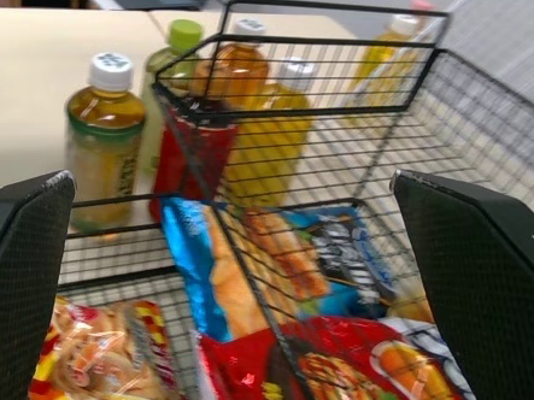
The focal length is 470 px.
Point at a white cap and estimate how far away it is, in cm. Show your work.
Position in the image: (111, 70)
Endpoints: (89, 69), (132, 74)
Apparent size = √((132 − 89)² + (74 − 69)²) = 43 px
True size ≈ 2.9 cm
Depth = focal length × true size ÷ apparent size = 470 × 2.9 ÷ 43 = 31.7 cm
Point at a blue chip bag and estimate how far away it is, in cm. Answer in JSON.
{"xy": [315, 265], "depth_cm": 30.2}
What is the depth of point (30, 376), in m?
0.076
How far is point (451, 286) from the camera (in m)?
0.082
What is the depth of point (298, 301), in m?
0.282
